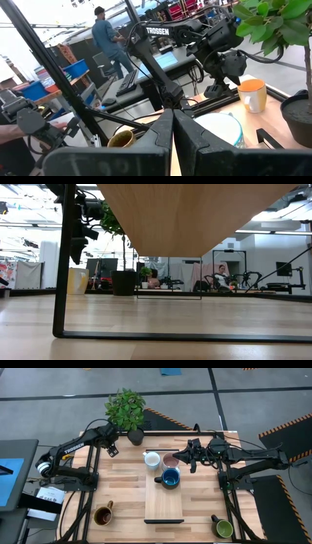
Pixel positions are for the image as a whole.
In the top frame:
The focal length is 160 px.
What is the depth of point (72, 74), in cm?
270.4
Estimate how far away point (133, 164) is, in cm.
3.5
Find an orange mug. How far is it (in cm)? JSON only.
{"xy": [253, 95], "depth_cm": 54.8}
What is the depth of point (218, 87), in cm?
45.6
